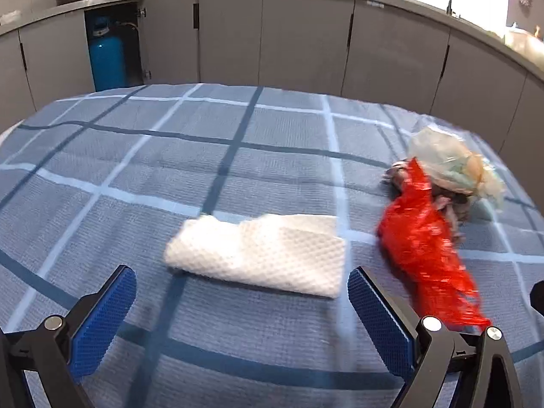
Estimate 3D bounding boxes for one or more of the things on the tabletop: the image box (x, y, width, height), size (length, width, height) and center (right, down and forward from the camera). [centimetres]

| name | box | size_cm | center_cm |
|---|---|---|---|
| white cloth | [164, 214, 182, 84] | [10.7, 4.4, 2.2] | [-0.8, 3.0, 16.2] |

